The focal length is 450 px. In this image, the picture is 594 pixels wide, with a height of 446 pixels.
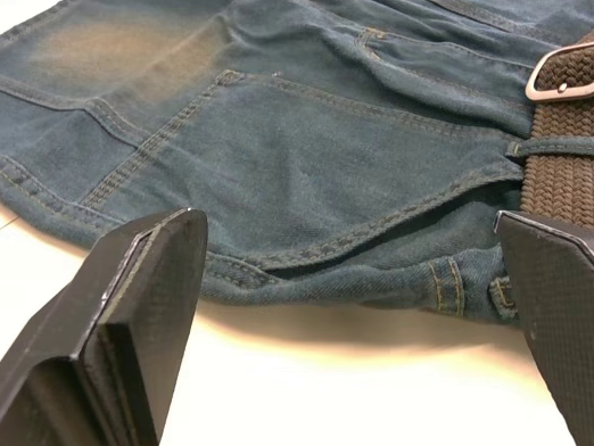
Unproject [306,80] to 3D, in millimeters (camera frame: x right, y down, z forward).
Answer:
(7, -99, 313)

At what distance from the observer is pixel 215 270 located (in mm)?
210

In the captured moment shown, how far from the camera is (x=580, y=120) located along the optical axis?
0.773 feet

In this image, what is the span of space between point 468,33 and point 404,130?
11.2cm

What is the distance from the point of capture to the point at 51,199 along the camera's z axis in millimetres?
262

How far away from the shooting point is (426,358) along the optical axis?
0.601 feet

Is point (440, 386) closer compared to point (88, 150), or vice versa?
point (440, 386)

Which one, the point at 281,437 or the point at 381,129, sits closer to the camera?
the point at 281,437

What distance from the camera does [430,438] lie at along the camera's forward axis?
0.165 metres

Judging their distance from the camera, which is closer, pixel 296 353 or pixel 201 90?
pixel 296 353

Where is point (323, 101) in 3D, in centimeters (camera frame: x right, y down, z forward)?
(1.7, -8.0, 29.5)

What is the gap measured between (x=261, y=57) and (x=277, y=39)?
22 mm

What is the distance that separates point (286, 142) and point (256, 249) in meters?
0.086

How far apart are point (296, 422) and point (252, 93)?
220 mm

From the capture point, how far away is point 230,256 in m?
0.217

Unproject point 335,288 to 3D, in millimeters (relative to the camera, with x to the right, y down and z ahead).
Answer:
(16, 28, 192)

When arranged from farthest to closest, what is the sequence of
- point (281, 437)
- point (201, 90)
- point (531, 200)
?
point (201, 90) > point (531, 200) > point (281, 437)

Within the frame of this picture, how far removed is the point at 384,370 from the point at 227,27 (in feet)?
0.994

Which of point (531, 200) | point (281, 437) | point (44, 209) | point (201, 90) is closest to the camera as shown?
point (281, 437)

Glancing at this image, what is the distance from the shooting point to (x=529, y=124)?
252 mm

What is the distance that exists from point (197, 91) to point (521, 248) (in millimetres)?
277

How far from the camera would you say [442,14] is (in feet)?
1.128

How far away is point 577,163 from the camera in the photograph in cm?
21.8
